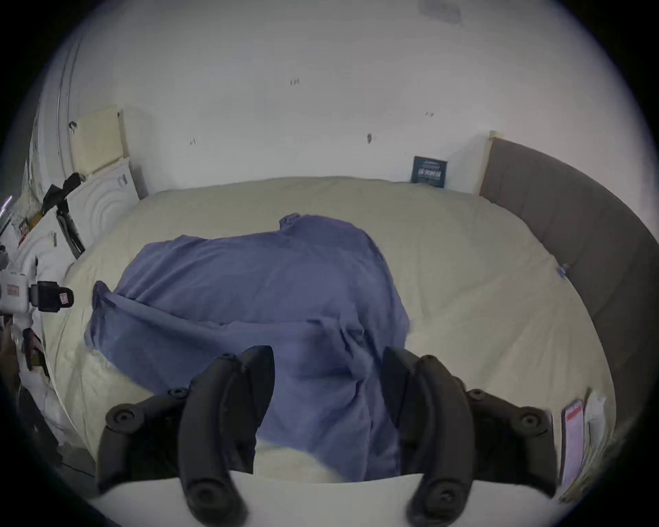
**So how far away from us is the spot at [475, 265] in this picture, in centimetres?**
About 32.7 cm.

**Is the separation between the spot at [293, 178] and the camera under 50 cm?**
No.

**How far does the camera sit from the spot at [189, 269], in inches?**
About 12.8 in.

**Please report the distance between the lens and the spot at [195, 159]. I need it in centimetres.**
About 86.2 cm.

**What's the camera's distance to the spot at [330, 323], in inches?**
About 9.0 in.

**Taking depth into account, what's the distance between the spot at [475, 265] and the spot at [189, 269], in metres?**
About 0.579 m.

